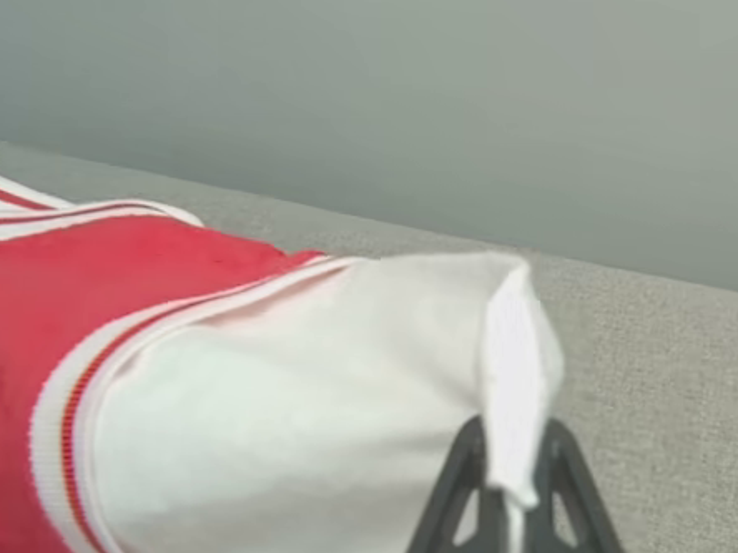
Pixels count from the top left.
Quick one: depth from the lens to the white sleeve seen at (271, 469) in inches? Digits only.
5.0
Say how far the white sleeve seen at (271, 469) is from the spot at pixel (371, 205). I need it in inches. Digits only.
21.5
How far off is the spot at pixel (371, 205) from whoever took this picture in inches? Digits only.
26.3
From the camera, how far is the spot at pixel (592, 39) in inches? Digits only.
19.6
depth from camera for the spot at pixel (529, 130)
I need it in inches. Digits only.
22.1
